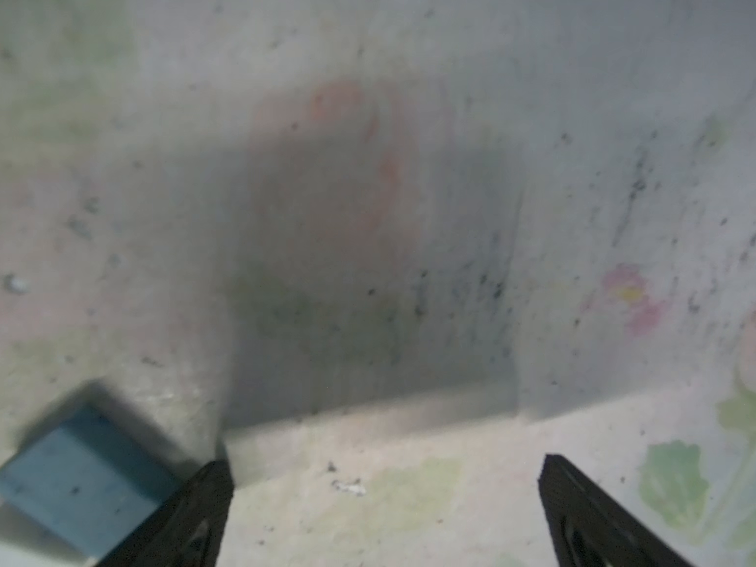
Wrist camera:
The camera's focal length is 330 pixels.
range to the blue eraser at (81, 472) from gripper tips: 7 cm
